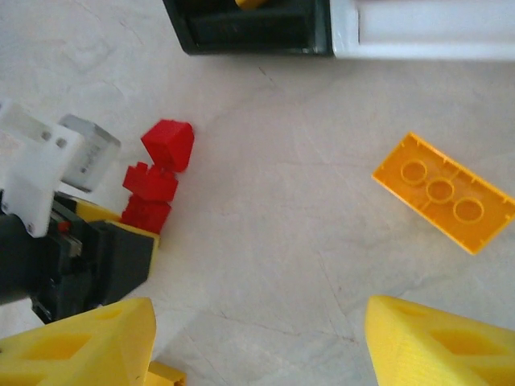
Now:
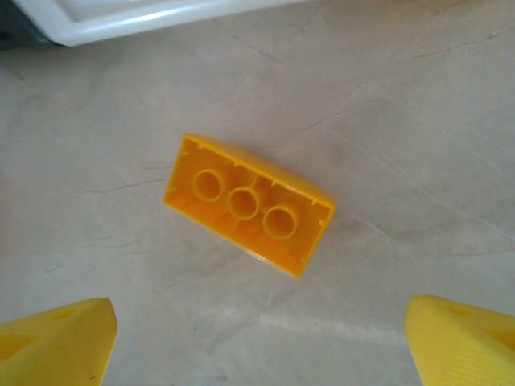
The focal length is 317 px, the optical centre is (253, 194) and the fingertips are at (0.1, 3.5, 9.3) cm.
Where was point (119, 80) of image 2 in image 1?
[345, 89]
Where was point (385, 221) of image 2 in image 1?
out of view
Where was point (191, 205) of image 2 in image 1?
[394, 183]
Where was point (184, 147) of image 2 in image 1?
[404, 140]
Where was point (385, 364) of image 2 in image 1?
out of view
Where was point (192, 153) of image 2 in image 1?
[408, 147]
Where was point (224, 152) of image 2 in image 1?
[436, 150]
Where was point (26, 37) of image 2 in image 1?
[311, 44]
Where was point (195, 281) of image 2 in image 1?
[355, 250]
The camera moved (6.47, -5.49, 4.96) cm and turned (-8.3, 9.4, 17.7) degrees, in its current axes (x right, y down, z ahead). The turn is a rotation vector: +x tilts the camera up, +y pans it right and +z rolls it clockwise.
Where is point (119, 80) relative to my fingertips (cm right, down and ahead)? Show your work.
Same point in image 1: (345, 89)
Lens distortion: small
Without the rotation = (345, 89) rotated by (8.3, -9.4, -17.7) degrees = (251, 23)
Shift in x = 251 - 119 = 132 px
Pixels from centre = 251 - 253 = -2 px
Depth = (focal length · move right - pixels from centre · move ahead) / shift = (317 · 6.47 - (-2) · 4.96) / 132 = (2050.99 - (-9.92)) / 132 = 2060.91 / 132 = 15.6 cm
Right of the camera = (x - centre x) · depth / focal length = (119 - 253) · 15.6 / 317 = -6.6 cm
Down from the camera = (y - centre y) · depth / focal length = (80 - 194) · 15.6 / 317 = -5.6 cm
From the fingertips = (right, down, depth) - fingertips = (-6.6, -5.6, 15.6) - (0.1, 3.5, 9.3) = (-6.7, -9.1, 6.3) cm
Would closing now pinch that exact spot? no
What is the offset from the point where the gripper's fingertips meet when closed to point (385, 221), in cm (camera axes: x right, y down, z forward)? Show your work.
Same point in image 1: out of view, so can't triangulate
Depth by eye ≈ 12.7 cm
Right of the camera = (x - centre x) · depth / focal length = (385 - 253) · 12.7 / 317 = 5.3 cm
Down from the camera = (y - centre y) · depth / focal length = (221 - 194) · 12.7 / 317 = 1.1 cm
From the fingertips = (right, down, depth) - fingertips = (5.3, 1.1, 12.7) - (0.1, 3.5, 9.3) = (5.2, -2.4, 3.4) cm
Would closing now pinch that exact spot? no
